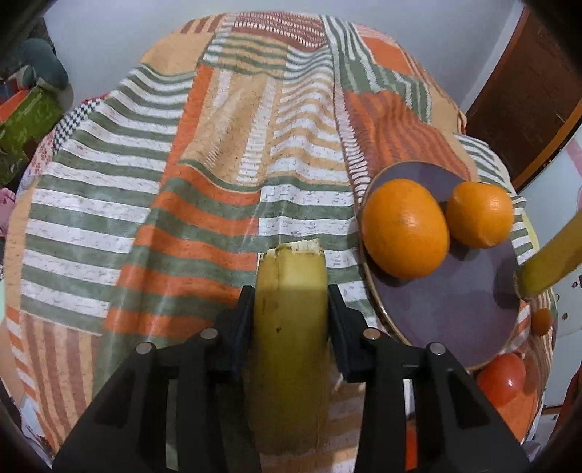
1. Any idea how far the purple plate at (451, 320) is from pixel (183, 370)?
17.5 centimeters.
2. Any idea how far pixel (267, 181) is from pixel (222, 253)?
6.1 centimeters.
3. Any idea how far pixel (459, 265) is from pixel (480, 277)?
3.2 centimeters.
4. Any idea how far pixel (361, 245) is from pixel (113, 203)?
18.3 centimeters.
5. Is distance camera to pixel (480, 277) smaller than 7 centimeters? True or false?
False.
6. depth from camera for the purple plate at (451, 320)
13.0 centimeters.
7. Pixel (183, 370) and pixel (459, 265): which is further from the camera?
Pixel (459, 265).
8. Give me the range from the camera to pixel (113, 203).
12.8 centimeters.
